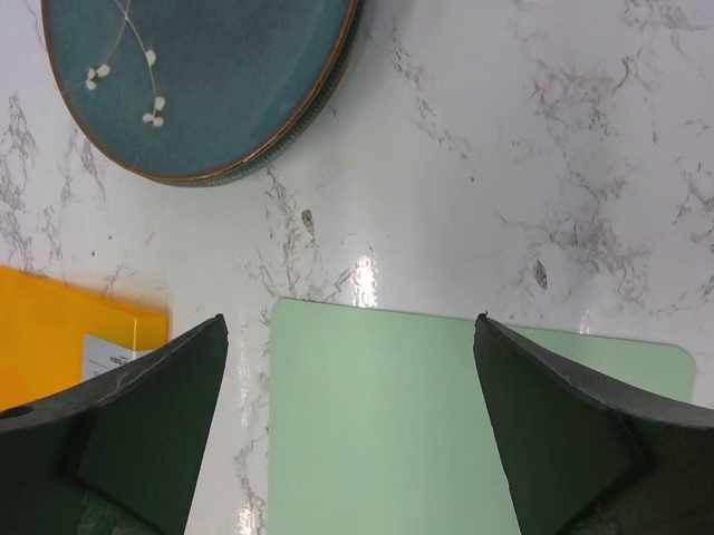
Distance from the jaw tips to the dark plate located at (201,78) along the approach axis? 166 millimeters
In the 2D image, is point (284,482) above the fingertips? no
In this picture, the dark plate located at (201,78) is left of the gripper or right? left
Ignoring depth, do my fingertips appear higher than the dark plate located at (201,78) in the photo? no
